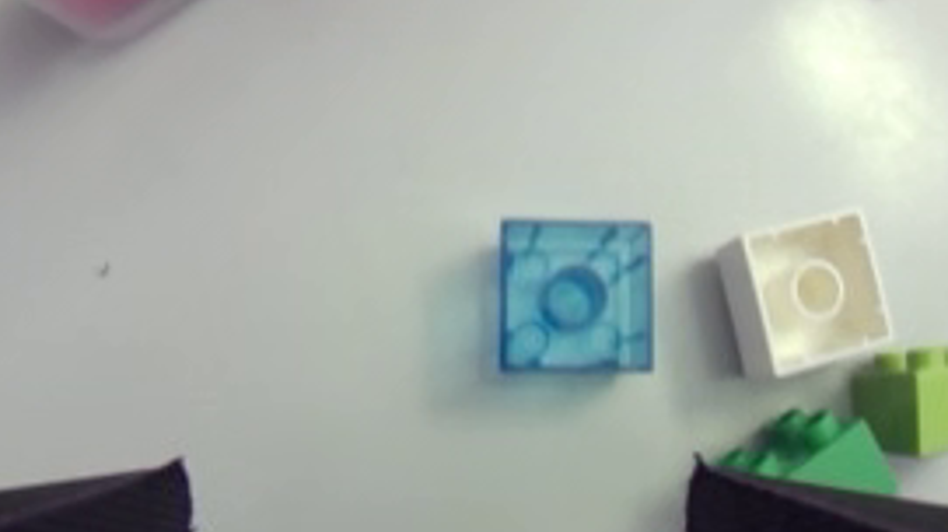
**Question:** If a plate must go to the left of both the translucent blue square brick at (578, 295) and the white square brick at (802, 292) in the image, which one must it go beside, the white square brick at (802, 292) or the translucent blue square brick at (578, 295)?
**Answer:** The translucent blue square brick

**Question:** For a viewer looking at a mirror reflection of this photo, which item sits on the right-hand side, the white square brick at (802, 292) or the translucent blue square brick at (578, 295)?
**Answer:** The translucent blue square brick

**Question:** Printing this photo line by line beginning at the top, would the translucent blue square brick at (578, 295) start printing later than the dark green brick at (802, 449)?
**Answer:** No

**Question:** Treating the image as a 2D array with row 0 at the bottom, is the dark green brick at (802, 449) in a lower-numbered row than the translucent blue square brick at (578, 295)?
**Answer:** Yes

